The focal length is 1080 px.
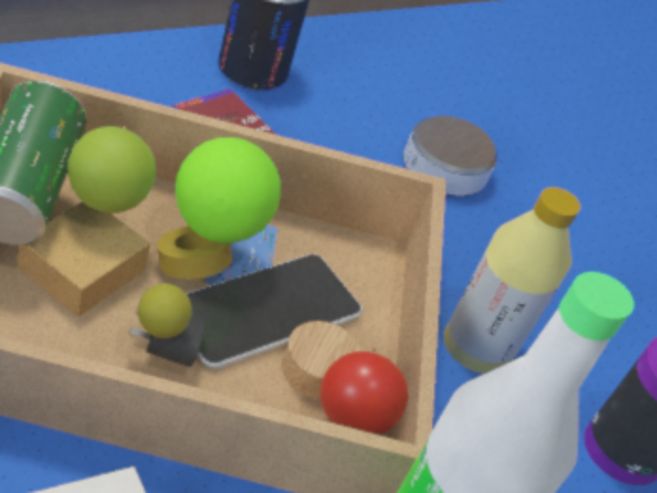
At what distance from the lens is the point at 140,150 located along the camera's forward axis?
0.827 metres

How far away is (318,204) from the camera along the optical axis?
0.972 metres

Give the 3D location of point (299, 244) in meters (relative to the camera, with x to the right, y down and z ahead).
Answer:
(-0.026, -0.002, 0.955)

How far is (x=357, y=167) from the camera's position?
0.939 meters

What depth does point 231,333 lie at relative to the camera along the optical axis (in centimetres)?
85.0

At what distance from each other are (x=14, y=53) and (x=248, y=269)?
1.130 ft

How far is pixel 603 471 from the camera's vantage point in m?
0.866

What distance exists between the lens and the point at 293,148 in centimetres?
93.2

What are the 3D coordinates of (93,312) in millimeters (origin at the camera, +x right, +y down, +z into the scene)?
(-185, 52, 840)

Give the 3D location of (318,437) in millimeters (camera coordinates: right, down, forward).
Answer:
(-7, 128, 728)

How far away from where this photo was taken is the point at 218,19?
124.3cm

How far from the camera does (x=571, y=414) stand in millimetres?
587

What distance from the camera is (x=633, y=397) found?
824mm
